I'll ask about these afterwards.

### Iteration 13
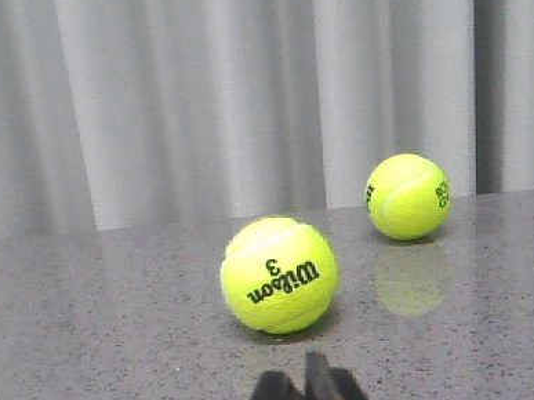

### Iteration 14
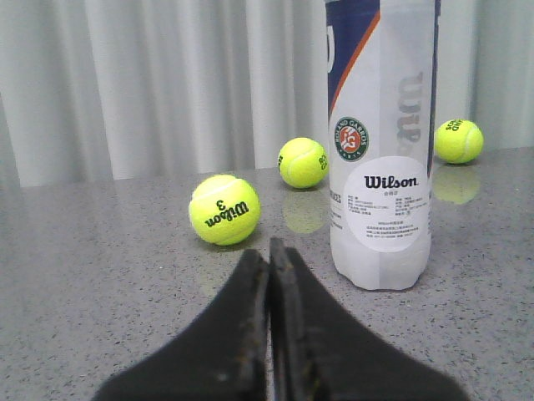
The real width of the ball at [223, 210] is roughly 2.6 in.
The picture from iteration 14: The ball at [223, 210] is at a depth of 14.4 in.
